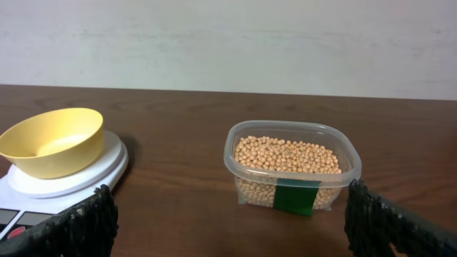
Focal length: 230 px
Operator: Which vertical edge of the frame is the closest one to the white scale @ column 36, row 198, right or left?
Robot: Left.
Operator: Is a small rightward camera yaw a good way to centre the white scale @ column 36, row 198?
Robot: No.
